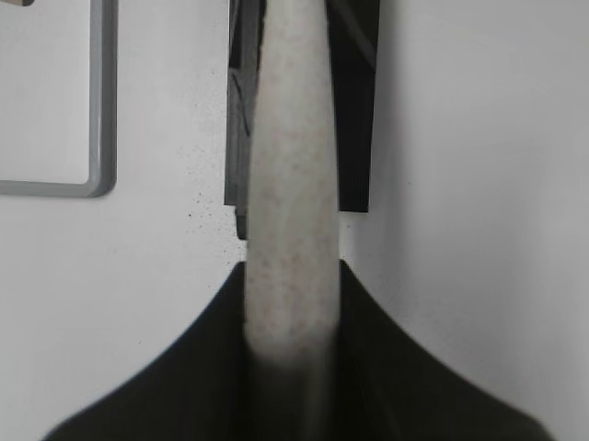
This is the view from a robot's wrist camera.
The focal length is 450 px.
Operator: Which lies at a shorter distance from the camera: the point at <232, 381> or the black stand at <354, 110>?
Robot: Between the point at <232, 381> and the black stand at <354, 110>, the one closer to the camera is the point at <232, 381>.
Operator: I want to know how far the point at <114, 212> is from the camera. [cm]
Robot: Relative to the camera, the point at <114, 212> sits at a depth of 25.6 cm.
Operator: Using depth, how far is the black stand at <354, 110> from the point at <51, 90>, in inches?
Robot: A straight line from the black stand at <354, 110> to the point at <51, 90> would be 6.5 in long.
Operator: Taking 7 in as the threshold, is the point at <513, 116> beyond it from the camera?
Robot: yes
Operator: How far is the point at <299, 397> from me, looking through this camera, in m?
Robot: The camera sees the point at <299, 397> at a depth of 0.082 m.
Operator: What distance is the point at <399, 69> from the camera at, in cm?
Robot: The point at <399, 69> lies at roughly 24.0 cm from the camera.
